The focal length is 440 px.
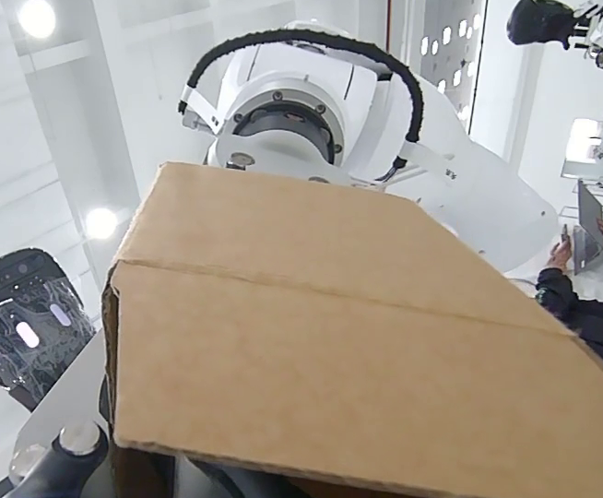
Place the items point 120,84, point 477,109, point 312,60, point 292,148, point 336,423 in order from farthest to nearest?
1. point 477,109
2. point 120,84
3. point 312,60
4. point 292,148
5. point 336,423

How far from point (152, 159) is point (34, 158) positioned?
1153 millimetres

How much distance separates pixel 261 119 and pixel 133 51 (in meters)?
4.25

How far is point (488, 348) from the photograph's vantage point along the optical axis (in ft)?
0.33

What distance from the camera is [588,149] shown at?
254.20 inches

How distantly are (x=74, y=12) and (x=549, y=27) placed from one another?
11.090 feet

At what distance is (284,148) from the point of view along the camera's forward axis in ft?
0.85

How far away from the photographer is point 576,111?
6.43m

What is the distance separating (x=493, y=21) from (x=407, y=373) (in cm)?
760.5

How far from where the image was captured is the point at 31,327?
18.34 inches

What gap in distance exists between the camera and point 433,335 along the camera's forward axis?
0.10 m

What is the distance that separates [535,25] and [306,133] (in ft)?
7.72

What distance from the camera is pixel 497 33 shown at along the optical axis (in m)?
6.75

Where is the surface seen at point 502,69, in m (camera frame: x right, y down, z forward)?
(2.471, -2.234, 6.800)

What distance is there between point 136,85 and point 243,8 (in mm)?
1723

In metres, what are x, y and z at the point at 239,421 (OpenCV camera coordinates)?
(-0.009, 0.026, 0.064)

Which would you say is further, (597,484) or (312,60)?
(312,60)

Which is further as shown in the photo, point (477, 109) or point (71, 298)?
point (477, 109)

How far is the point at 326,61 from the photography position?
33.0 centimetres

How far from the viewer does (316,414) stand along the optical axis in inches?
2.75

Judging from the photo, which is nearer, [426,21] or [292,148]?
[292,148]

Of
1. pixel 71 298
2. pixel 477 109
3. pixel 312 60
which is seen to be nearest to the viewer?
pixel 312 60

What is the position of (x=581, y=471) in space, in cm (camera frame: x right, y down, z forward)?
(4.4, 3.5, 7.6)
